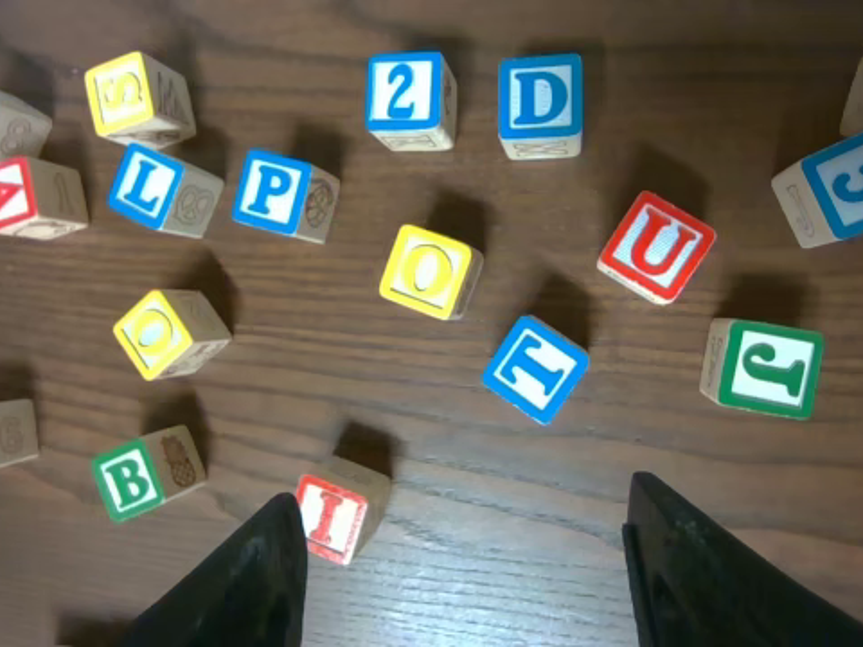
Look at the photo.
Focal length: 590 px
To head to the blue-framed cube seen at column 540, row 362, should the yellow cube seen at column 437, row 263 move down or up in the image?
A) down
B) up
A) down
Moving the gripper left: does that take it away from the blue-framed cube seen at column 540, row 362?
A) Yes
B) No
A) Yes
